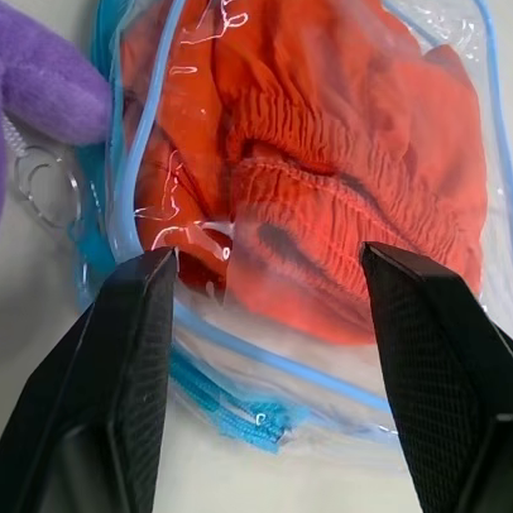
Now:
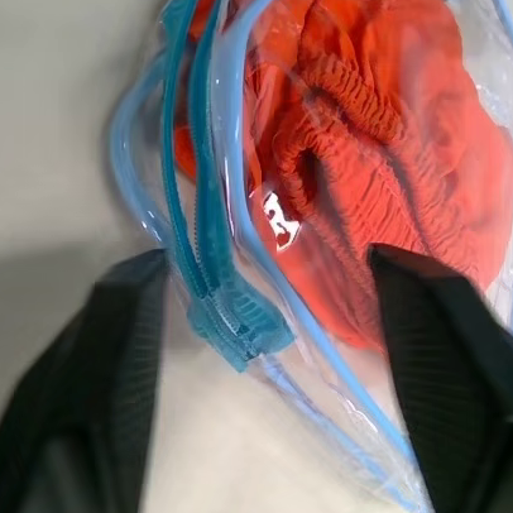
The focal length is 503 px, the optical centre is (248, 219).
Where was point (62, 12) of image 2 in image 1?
out of view
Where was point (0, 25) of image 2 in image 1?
out of view
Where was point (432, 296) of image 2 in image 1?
on the gripper
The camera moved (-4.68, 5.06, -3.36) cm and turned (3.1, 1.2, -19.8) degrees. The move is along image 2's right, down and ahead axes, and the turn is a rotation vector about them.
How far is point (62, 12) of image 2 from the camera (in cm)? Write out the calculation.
Same point in image 1: out of view, so can't triangulate
Depth ~ 12.2 cm
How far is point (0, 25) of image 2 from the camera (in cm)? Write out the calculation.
Same point in image 1: out of view, so can't triangulate
Depth ~ 11.1 cm
